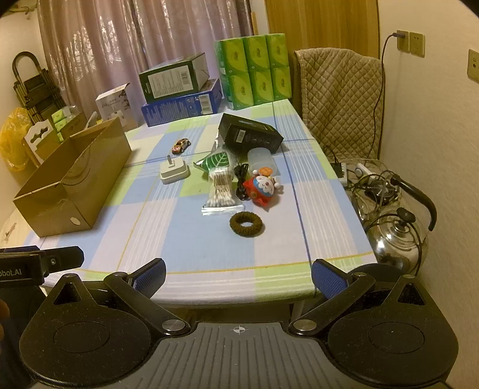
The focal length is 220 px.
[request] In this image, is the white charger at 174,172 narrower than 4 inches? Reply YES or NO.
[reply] YES
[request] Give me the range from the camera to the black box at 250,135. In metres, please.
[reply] 0.457 metres
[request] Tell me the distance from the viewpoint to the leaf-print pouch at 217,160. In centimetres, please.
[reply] 45.3 centimetres
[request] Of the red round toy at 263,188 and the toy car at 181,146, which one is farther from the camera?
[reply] The toy car
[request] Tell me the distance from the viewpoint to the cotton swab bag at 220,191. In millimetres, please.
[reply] 388 millimetres
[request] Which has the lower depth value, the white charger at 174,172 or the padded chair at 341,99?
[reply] The white charger
